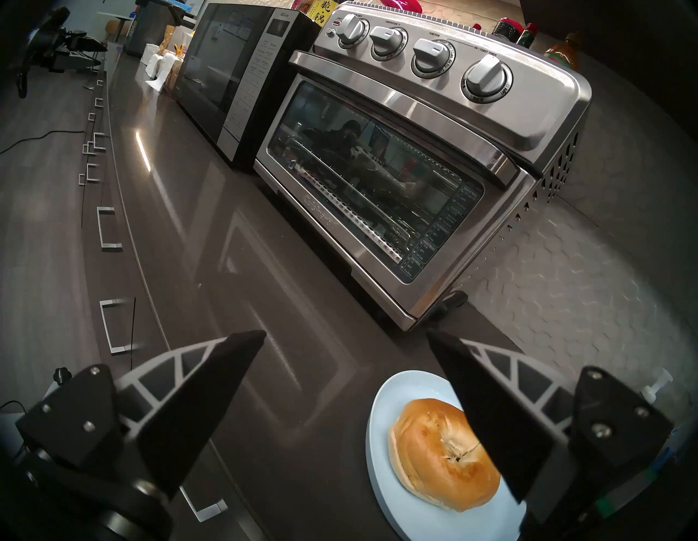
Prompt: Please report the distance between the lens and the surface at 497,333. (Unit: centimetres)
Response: Maybe 54.3 centimetres.

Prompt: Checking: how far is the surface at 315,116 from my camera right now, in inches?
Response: Around 14.7 inches.

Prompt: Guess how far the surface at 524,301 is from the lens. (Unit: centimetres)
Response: 53.3 centimetres from the camera.

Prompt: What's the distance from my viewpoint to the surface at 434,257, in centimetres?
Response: The camera is 28.0 centimetres from the surface at 434,257.

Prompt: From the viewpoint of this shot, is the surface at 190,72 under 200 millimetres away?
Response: No

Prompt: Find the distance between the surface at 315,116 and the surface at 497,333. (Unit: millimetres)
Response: It comes to 548 millimetres.

